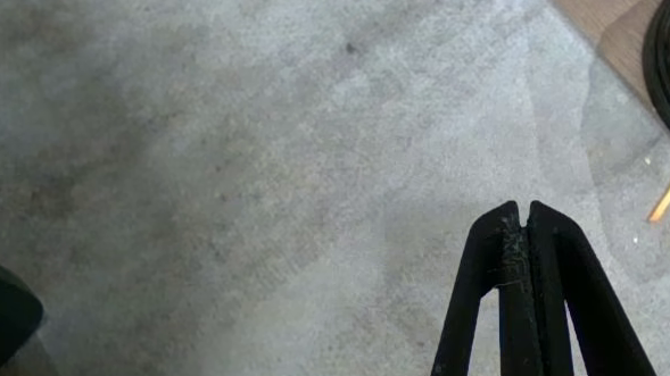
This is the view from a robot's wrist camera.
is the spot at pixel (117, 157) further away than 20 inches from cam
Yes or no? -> yes
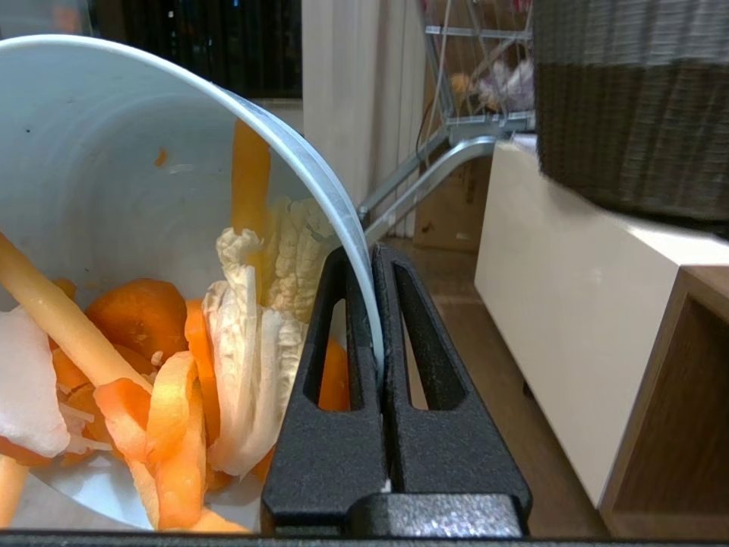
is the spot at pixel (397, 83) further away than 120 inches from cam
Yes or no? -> no
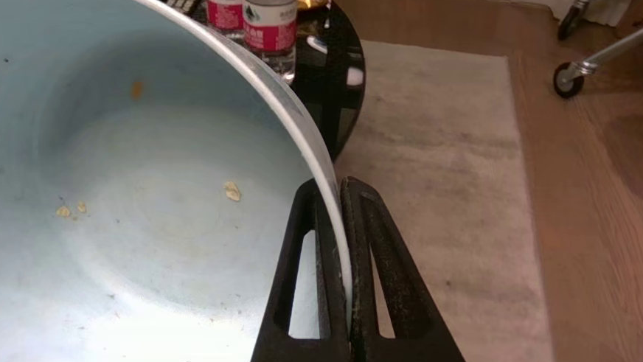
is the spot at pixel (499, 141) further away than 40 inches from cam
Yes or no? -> yes
